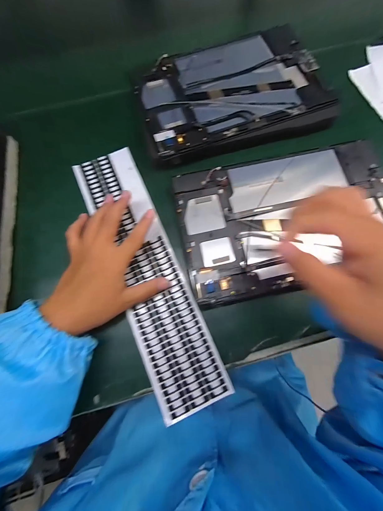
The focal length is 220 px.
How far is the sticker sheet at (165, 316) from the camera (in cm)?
25.3
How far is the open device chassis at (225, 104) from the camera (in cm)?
29.0
